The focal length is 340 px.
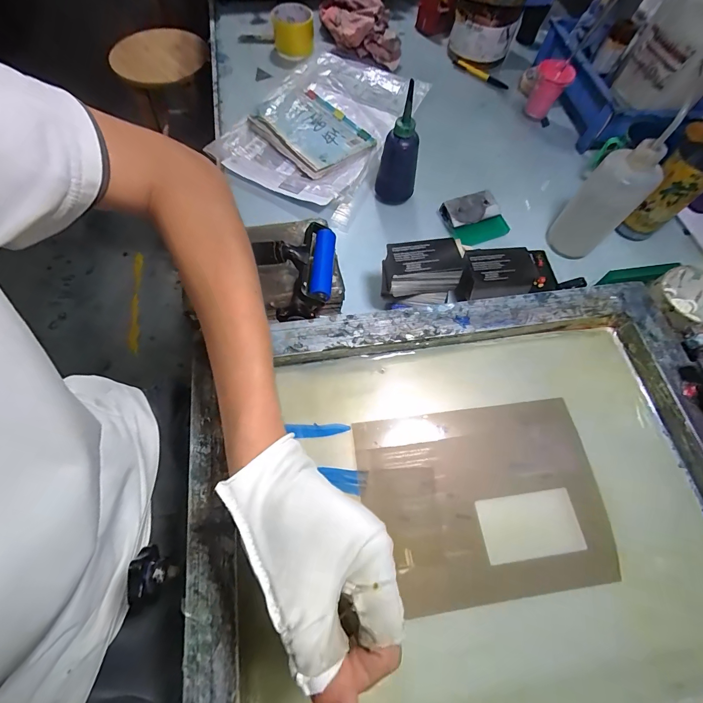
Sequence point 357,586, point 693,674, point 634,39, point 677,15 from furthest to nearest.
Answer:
point 634,39 > point 677,15 > point 693,674 > point 357,586

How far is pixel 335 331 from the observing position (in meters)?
0.352

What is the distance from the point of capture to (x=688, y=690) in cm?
26.1

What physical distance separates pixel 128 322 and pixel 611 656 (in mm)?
1600

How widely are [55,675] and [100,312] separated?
134.9 centimetres

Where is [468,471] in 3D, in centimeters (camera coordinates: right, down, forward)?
(11.1, 11.3, 32.4)

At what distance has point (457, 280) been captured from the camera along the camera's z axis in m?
0.435

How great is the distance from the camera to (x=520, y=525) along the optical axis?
0.308 m

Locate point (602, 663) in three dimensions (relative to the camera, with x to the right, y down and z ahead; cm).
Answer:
(19.6, 24.3, 26.7)

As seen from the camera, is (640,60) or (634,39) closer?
(640,60)

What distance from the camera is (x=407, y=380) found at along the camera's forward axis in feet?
1.177

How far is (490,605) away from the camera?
28.2 centimetres

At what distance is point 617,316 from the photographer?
0.374 m

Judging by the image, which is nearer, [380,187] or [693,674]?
[693,674]

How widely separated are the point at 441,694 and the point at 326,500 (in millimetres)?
195

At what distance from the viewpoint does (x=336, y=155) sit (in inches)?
24.89

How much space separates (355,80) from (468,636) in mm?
960

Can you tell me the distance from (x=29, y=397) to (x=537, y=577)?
41.1 centimetres

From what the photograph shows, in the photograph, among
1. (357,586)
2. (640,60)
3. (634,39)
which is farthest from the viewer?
(634,39)

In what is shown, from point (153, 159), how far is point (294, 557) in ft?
0.998

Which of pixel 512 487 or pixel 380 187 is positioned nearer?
pixel 512 487

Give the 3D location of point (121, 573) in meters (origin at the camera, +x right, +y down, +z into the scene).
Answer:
(-0.238, 0.228, 0.353)

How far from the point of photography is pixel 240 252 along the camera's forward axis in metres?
0.271
